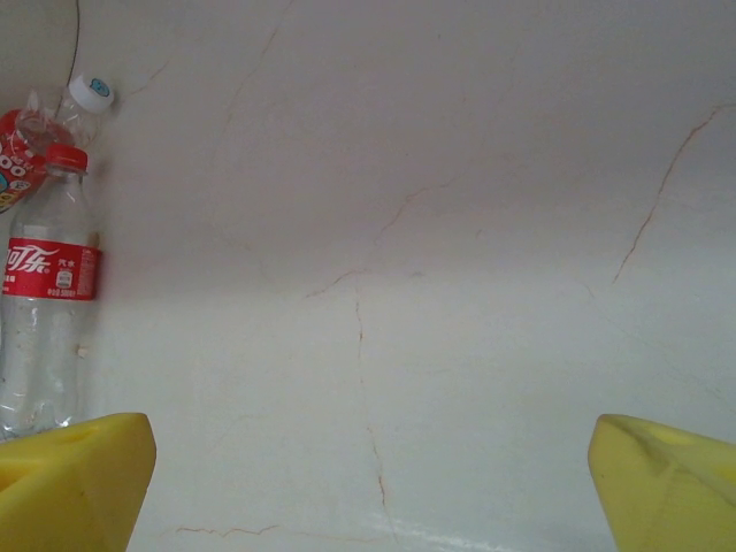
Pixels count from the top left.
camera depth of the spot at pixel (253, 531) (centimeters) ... 26
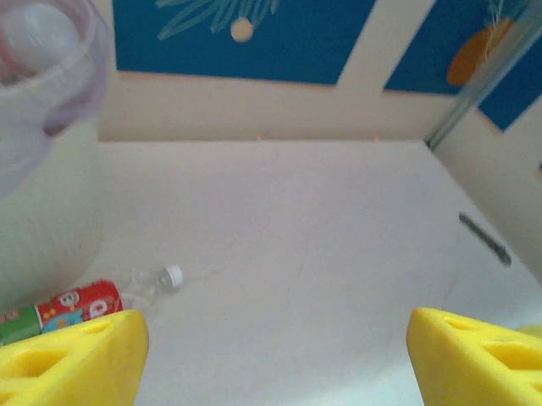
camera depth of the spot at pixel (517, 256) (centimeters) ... 71
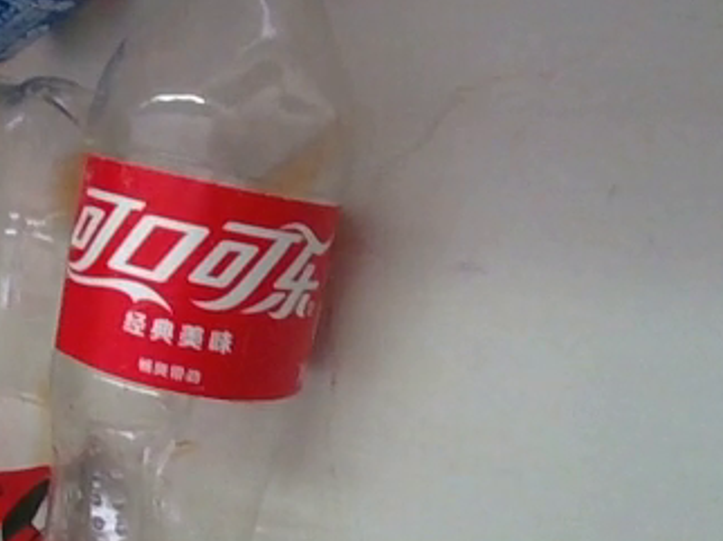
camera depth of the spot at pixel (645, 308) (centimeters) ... 19
